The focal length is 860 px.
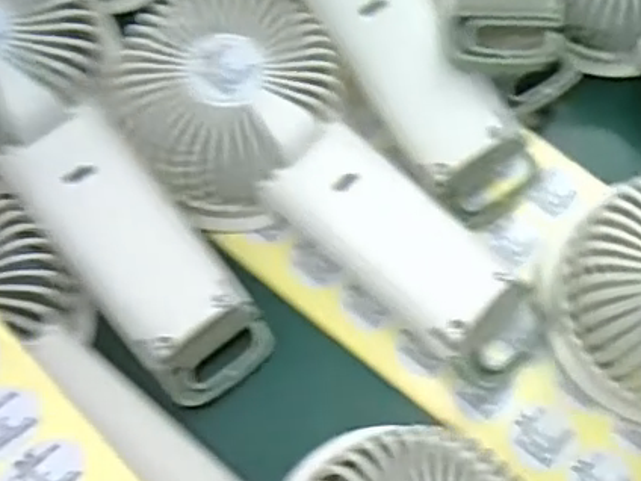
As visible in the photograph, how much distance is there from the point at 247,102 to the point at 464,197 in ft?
0.28

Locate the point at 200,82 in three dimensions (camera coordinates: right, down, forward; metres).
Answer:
(-0.041, -0.054, 0.300)

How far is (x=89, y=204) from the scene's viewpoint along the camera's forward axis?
0.29 meters

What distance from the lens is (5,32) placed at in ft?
0.94

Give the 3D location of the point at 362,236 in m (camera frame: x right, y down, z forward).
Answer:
(0.014, -0.001, 0.296)

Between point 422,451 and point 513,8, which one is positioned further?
point 513,8

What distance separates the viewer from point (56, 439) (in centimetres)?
21.8

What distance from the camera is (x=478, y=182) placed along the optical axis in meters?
0.32

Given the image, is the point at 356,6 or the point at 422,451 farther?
the point at 356,6

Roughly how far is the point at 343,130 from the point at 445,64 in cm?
4.3

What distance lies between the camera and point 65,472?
21.1 centimetres

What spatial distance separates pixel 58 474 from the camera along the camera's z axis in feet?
0.69

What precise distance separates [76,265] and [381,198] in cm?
10.6

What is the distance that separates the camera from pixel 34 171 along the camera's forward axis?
0.944 feet

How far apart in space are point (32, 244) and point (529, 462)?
18.6 cm

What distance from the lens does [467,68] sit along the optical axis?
309 millimetres

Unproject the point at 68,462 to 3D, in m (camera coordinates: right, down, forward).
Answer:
(-0.061, 0.054, 0.213)

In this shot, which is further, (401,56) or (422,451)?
(401,56)

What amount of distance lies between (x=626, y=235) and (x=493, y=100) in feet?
0.23

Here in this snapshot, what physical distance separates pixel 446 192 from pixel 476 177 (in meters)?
0.01

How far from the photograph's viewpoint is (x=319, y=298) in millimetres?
320
